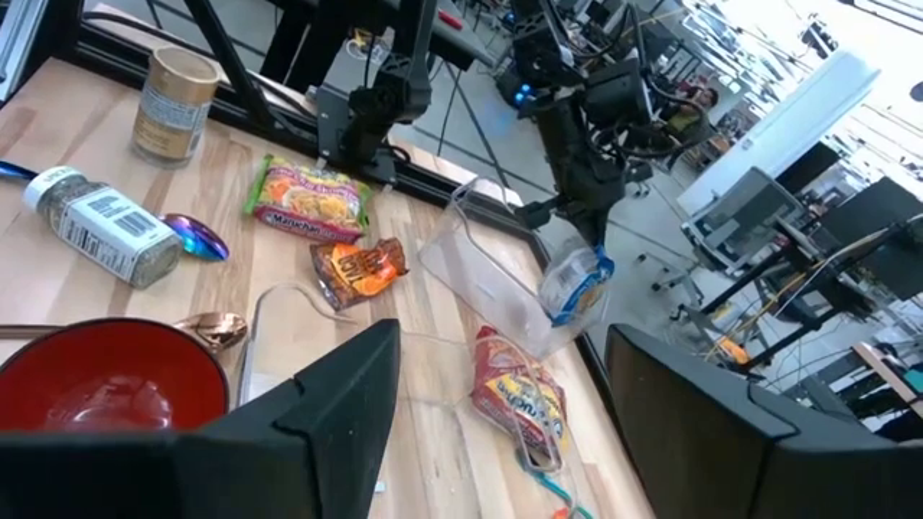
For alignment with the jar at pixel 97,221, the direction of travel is left.
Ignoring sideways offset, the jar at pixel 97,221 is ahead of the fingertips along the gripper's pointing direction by 10 inches.
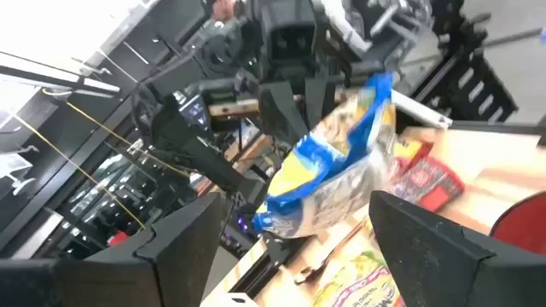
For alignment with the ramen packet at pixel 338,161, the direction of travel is right.
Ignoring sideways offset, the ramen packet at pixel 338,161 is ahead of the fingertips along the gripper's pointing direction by 2 inches.
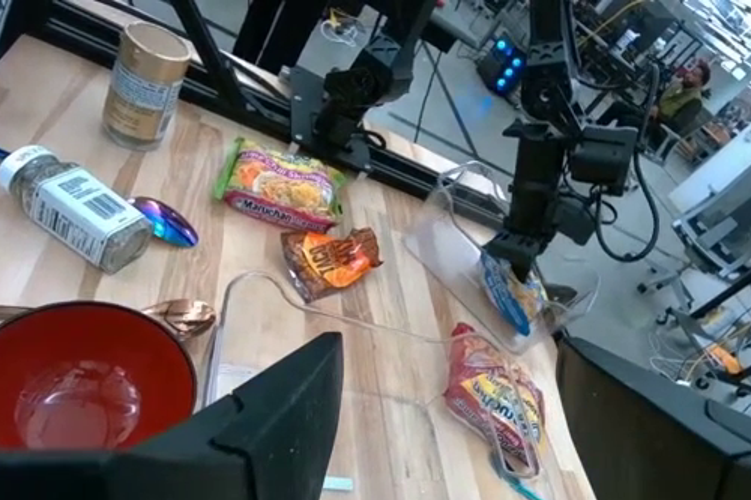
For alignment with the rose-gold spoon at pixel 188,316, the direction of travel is left.
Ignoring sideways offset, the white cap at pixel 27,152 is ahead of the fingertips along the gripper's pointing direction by 11 inches.
